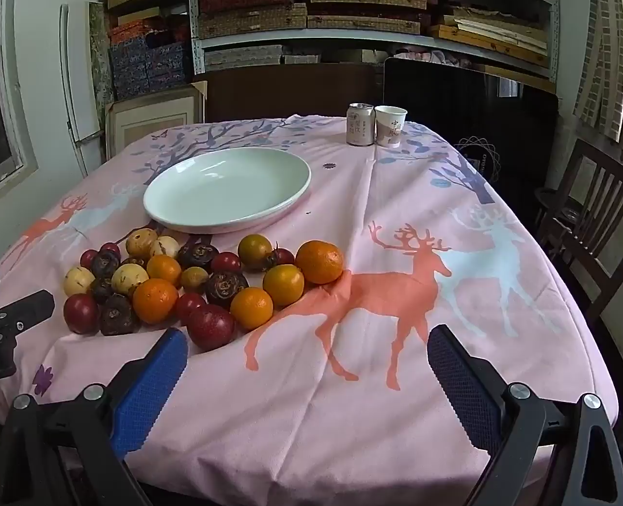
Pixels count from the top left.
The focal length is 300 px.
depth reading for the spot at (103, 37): 106.7 centimetres
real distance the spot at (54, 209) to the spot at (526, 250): 80.3 centimetres
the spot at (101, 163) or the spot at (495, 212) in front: The spot at (495, 212)
